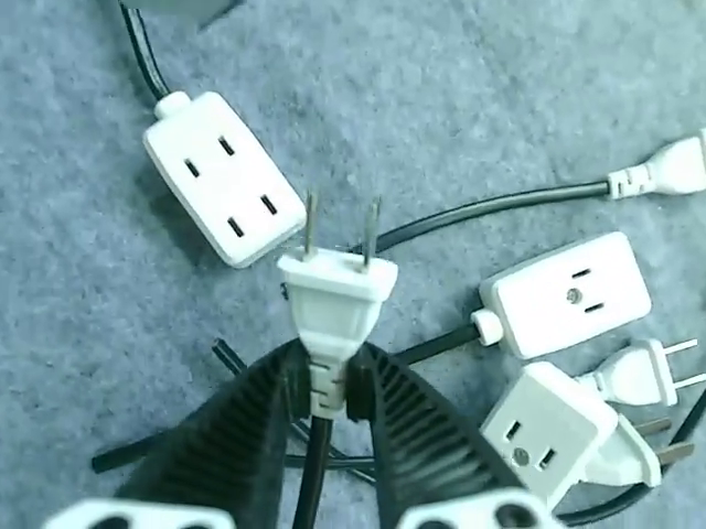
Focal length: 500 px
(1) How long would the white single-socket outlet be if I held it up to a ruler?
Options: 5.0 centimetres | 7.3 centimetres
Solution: 5.0 centimetres
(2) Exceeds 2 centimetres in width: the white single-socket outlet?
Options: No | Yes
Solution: Yes
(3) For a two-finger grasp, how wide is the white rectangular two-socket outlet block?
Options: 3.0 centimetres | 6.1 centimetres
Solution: 3.0 centimetres
